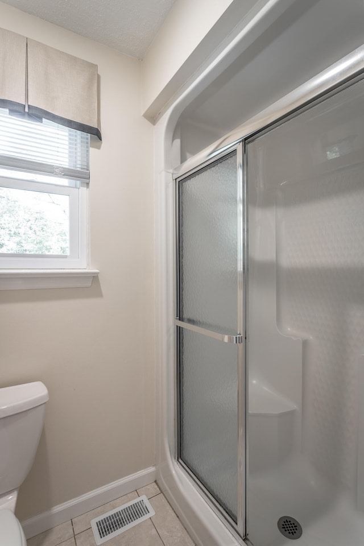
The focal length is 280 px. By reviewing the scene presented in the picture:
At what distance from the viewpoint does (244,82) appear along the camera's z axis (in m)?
1.44

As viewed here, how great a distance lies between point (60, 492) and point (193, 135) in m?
2.03

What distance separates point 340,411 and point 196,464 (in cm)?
78

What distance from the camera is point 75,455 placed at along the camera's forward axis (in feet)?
4.58

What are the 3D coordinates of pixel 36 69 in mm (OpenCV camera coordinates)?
(-665, -930, 1268)

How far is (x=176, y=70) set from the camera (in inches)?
48.8

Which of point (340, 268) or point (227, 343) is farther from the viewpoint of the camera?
point (340, 268)

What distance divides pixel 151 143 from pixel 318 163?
95 cm

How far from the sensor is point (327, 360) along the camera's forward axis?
4.93 ft

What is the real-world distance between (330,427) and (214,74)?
179cm

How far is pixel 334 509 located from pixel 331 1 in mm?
2167

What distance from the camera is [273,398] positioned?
1710mm

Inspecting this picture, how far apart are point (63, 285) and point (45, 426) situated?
2.24ft

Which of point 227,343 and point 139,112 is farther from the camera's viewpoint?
point 139,112

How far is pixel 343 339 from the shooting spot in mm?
1436

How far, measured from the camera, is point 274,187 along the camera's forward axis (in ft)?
5.86

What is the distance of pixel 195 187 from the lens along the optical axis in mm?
1367

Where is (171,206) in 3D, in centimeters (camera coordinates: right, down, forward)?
(-6, -36, 150)

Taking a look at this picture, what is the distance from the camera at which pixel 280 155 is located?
1698mm

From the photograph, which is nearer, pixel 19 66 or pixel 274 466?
pixel 19 66

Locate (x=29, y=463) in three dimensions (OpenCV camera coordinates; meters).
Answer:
(-0.62, 0.78, 1.13)
